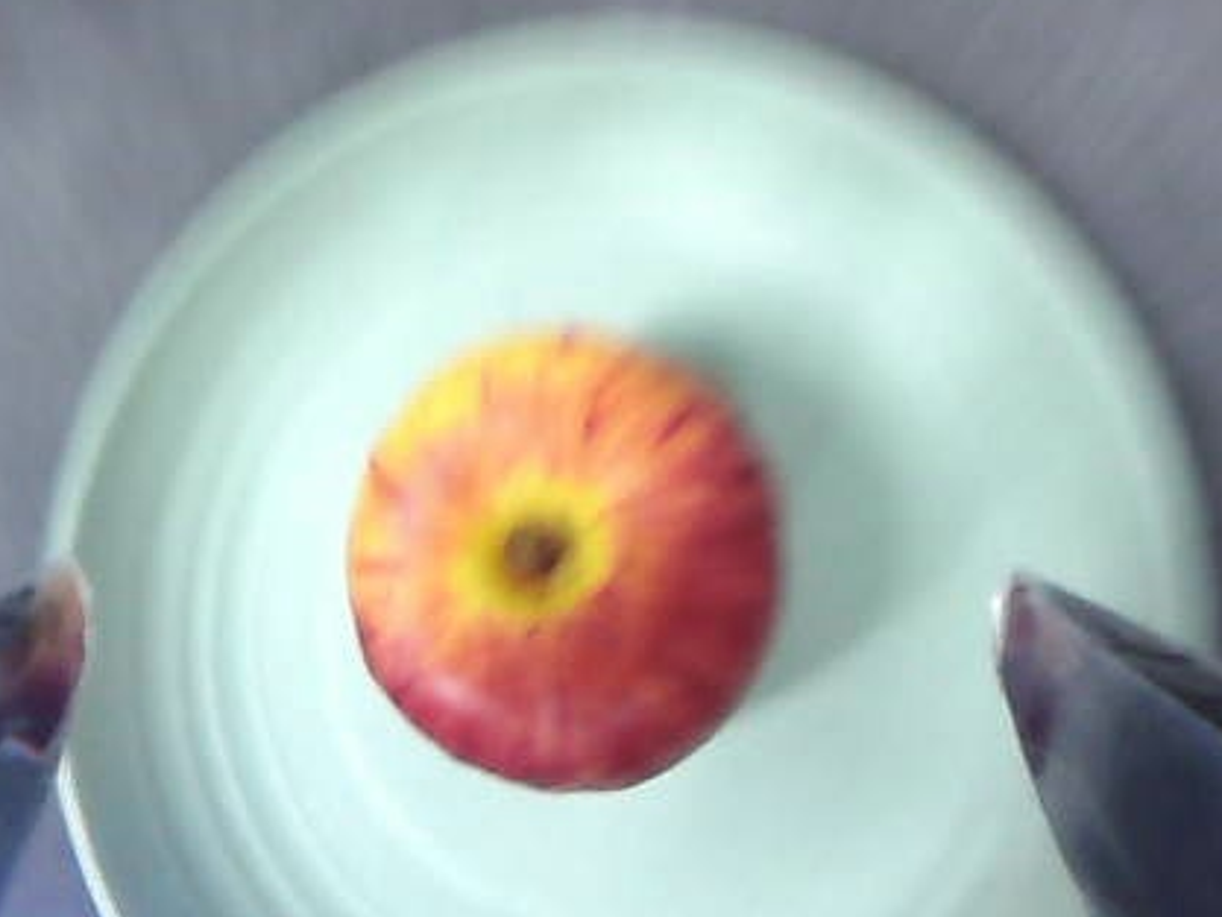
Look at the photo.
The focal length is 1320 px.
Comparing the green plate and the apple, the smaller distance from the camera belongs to the apple.
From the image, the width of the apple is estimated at 6.1cm.
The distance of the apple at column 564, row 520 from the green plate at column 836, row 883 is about 9.5cm.
